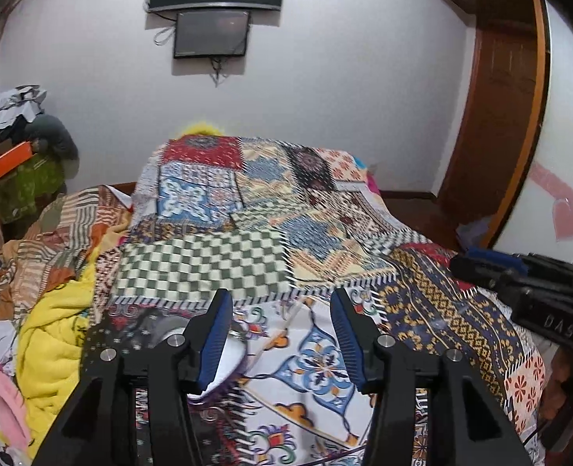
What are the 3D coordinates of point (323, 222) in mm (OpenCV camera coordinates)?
(71, -21, 458)

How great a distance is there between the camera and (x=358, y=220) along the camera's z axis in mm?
647

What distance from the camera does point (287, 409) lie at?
0.19 meters

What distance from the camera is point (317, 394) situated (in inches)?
8.01

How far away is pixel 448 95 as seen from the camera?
1.49 m

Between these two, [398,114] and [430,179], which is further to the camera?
[430,179]

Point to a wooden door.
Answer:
(500, 111)

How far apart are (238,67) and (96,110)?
0.89 metres

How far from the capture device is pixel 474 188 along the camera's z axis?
1.54 m

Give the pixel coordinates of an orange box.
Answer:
(11, 162)

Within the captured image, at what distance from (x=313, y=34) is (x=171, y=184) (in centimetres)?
127.8

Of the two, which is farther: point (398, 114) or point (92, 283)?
point (398, 114)

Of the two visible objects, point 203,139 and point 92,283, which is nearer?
point 92,283

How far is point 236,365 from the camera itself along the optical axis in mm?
197

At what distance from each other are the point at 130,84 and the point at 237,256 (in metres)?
1.35

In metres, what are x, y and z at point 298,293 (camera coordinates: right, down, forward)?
(0.015, 0.075, 0.291)

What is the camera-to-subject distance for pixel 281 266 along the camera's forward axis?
31.2cm

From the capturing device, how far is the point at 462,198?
5.516 feet

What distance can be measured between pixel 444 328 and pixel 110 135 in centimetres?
168.6
